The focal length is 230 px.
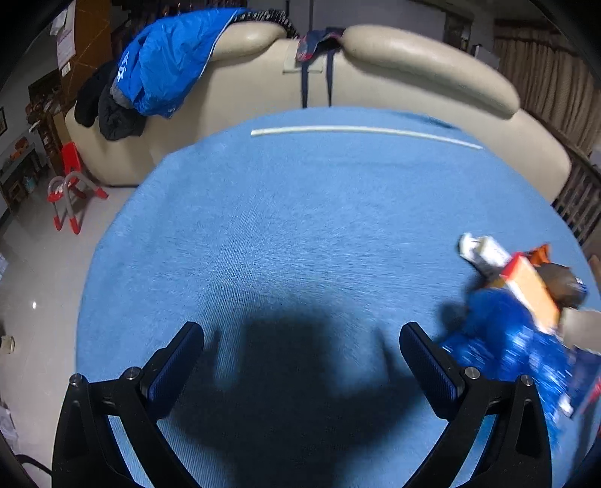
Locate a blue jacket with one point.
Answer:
(169, 68)

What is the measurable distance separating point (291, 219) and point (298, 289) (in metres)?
0.07

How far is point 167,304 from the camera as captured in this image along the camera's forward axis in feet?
0.46

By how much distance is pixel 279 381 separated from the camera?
4.62 inches

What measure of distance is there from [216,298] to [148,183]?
18.7 centimetres

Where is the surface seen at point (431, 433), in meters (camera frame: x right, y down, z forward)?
(0.079, 0.107, 0.092)

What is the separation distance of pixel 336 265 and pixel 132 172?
123.8 cm

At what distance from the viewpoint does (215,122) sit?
623 millimetres

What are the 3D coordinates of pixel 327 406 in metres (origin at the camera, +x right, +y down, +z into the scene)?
(0.015, 0.083, 0.109)

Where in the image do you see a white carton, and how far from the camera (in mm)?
(485, 252), 160 mm

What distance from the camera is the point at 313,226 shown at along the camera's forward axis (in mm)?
193

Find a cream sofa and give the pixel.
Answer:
(413,71)

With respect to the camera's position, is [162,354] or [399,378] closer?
[162,354]

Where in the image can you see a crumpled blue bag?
(511,338)

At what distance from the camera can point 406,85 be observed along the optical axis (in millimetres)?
418

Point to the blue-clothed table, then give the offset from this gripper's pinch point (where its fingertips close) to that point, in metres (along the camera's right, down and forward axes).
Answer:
(301,225), offset (0.001, -0.061, 0.063)

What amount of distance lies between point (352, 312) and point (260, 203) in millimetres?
129

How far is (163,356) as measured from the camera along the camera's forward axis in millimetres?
73

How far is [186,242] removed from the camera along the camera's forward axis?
0.18 metres

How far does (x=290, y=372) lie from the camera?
0.395ft

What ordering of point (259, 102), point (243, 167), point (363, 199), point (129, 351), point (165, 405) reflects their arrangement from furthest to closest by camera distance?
point (259, 102) > point (243, 167) > point (363, 199) > point (129, 351) > point (165, 405)

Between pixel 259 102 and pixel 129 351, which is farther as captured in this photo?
pixel 259 102

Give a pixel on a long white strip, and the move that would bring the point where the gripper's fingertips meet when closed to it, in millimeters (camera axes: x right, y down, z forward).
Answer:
(351, 129), offset (87, -251, 210)
